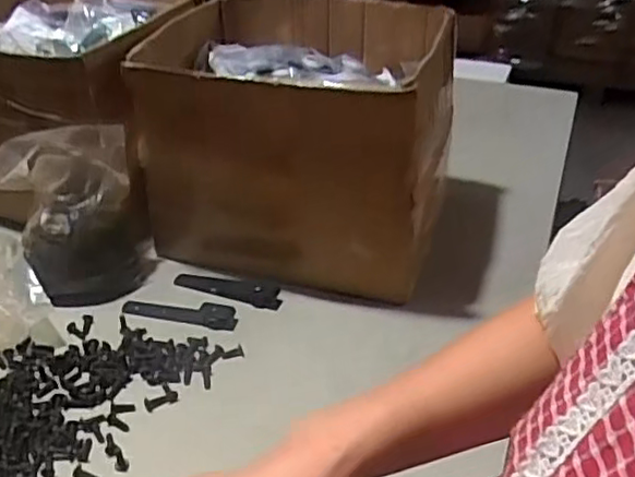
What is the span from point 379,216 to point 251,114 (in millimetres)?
171

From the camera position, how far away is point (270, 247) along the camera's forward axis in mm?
796

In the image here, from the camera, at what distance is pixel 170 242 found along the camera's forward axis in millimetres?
823

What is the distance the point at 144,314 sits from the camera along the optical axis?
0.740 metres

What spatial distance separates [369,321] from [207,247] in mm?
222

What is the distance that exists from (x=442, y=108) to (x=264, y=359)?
334 mm

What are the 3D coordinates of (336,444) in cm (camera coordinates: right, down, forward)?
(1.1, 11.9, 40.0)

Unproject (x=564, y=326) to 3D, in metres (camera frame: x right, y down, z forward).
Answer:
(0.132, 0.047, 0.374)

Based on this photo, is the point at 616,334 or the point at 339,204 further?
the point at 339,204

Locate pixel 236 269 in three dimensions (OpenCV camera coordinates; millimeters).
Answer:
(-97, 37, 826)

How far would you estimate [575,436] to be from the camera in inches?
10.59

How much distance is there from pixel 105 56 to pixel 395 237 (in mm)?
366

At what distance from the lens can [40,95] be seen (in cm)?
76.7

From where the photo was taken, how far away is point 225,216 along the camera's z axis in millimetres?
775

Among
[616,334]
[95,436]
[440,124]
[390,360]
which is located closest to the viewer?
[616,334]

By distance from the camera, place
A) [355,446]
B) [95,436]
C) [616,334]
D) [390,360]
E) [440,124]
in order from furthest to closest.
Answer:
[440,124]
[390,360]
[95,436]
[355,446]
[616,334]

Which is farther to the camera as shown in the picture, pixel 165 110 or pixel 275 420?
pixel 165 110

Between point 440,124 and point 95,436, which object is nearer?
point 95,436

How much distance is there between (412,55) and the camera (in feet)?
2.678

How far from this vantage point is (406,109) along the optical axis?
2.096 feet

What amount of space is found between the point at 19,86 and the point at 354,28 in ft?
1.282

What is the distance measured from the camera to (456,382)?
0.444 meters

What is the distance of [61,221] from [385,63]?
431 millimetres
